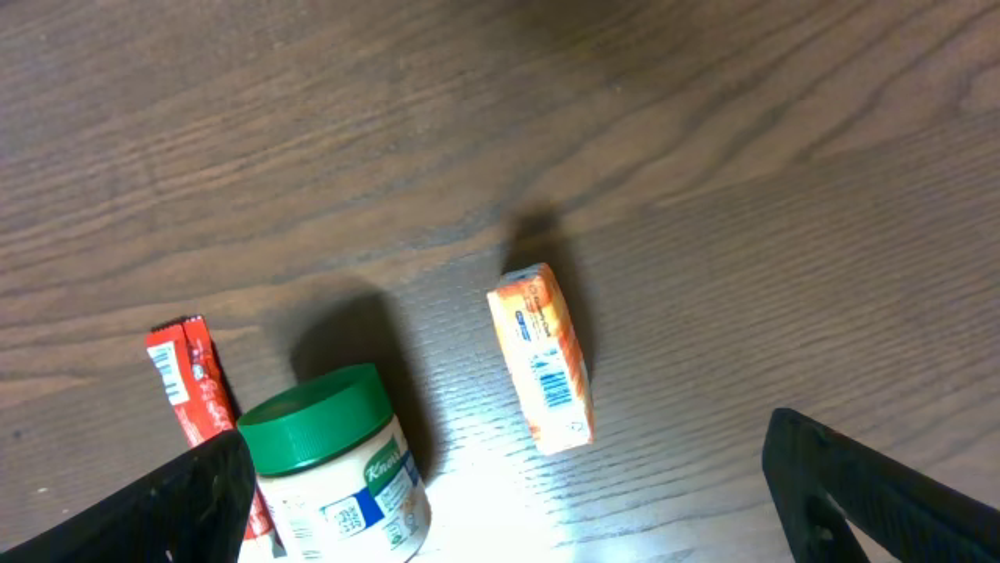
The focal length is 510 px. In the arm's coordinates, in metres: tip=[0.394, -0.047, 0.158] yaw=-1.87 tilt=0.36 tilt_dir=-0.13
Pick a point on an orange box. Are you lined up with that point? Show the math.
Orange box: at (536, 335)
Going straight down, the gripper lands at: (513, 344)
Error right in the image ~ 0.009 m
Error up in the image ~ 0.004 m
Image right, in the arm's axes = (cos(yaw), sin(yaw)) = (cos(-1.87), sin(-1.87)) = (-0.295, -0.956)
Image up, in the arm's axes = (-sin(yaw), cos(yaw)) = (0.956, -0.295)
Move = error right * image right + error up * image up = 0.009 * (-0.295, -0.956) + 0.004 * (0.956, -0.295) = (0.001, -0.010) m
New position = tip + move = (0.394, -0.047) + (0.001, -0.010) = (0.395, -0.057) m
Distance to move = sqrt(0.001**2 + (-0.010)**2) = 0.010 m
Lined up (within 0.02 m)? 0.010 < 0.02, so yes
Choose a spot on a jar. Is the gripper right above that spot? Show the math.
Jar: at (338, 477)
Going straight down, the gripper lands at: (513, 344)
Error right in the image ~ -0.072 m
Error up in the image ~ -0.056 m
Image right, in the arm's axes = (cos(yaw), sin(yaw)) = (cos(-1.87), sin(-1.87)) = (-0.295, -0.956)
Image up, in the arm's axes = (-sin(yaw), cos(yaw)) = (0.956, -0.295)
Move = error right * image right + error up * image up = -0.072 * (-0.295, -0.956) + (-0.056) * (0.956, -0.295) = (-0.032, 0.085) m
New position = tip + move = (0.394, -0.047) + (-0.032, 0.085) = (0.362, 0.038) m
Distance to move = sqrt((-0.032)**2 + 0.085**2) = 0.091 m
Lined up (within 0.02 m)? 0.091 >= 0.02, so no
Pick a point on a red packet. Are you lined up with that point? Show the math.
Red packet: at (178, 343)
Going straight down, the gripper lands at: (513, 344)
Error right in the image ~ -0.180 m
Error up in the image ~ -0.014 m
Image right, in the arm's axes = (cos(yaw), sin(yaw)) = (cos(-1.87), sin(-1.87)) = (-0.295, -0.956)
Image up, in the arm's axes = (-sin(yaw), cos(yaw)) = (0.956, -0.295)
Move = error right * image right + error up * image up = -0.180 * (-0.295, -0.956) + (-0.014) * (0.956, -0.295) = (0.040, 0.176) m
New position = tip + move = (0.394, -0.047) + (0.040, 0.176) = (0.434, 0.129) m
Distance to move = sqrt(0.040**2 + 0.176**2) = 0.180 m
Lined up (within 0.02 m)? 0.180 >= 0.02, so no
